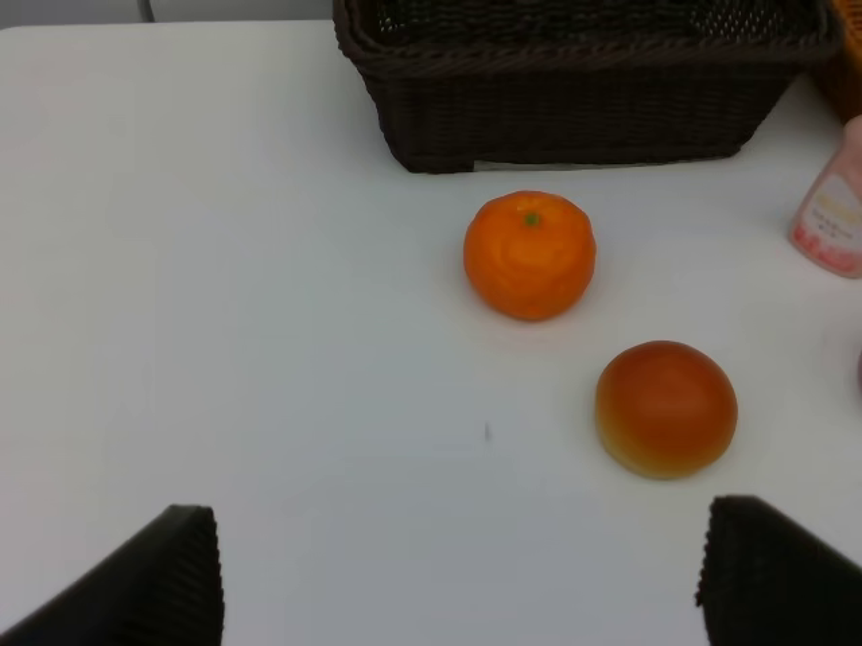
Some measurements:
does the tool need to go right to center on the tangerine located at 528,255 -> yes
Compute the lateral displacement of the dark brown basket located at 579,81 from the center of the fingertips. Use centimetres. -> right 7.5 cm
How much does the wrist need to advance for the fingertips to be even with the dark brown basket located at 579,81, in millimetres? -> 357 mm
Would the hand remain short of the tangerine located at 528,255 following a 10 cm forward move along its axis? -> yes
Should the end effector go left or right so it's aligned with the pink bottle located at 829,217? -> right
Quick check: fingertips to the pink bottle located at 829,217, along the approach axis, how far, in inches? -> 12.7 in
